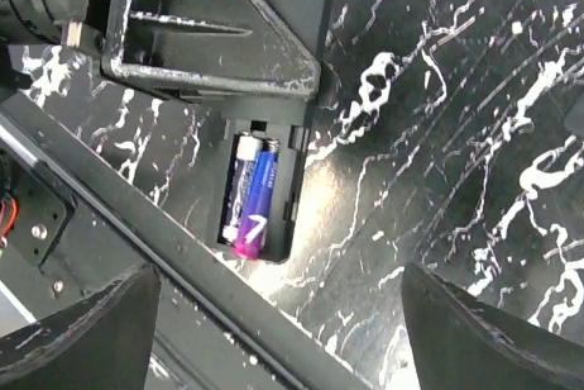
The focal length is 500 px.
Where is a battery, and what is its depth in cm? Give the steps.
Position in the image: (248, 150)
Opposite edges: (223, 237), (252, 137)
Apparent size = sqrt((252 - 223)^2 + (237 - 137)^2) = 104 px
Real size ≈ 4.2 cm
Distance = focal length * real size / apparent size = 500 * 4.2 / 104 = 20.2 cm
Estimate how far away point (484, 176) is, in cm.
32.8
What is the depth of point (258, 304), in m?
0.39
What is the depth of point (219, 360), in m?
0.40
